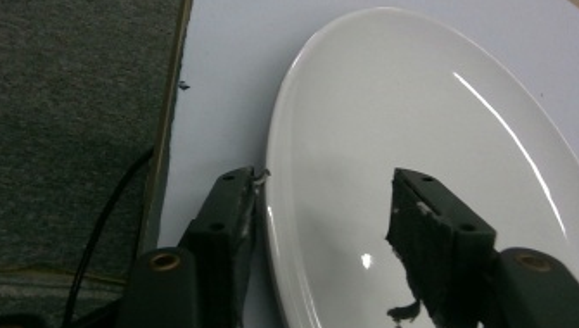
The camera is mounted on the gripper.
depth of point [547, 223]	0.194 metres.
range the plate @ [412, 130] to point [229, 125]	0.088 metres.
point [218, 147] to point [365, 256] straight line	0.062 metres.
which farther point [90, 85] or point [408, 33]	Point [90, 85].
3D dist point [547, 223] to point [260, 320]	0.172 metres.
deeper of point [260, 320] and the plate @ [412, 130]	The plate @ [412, 130].
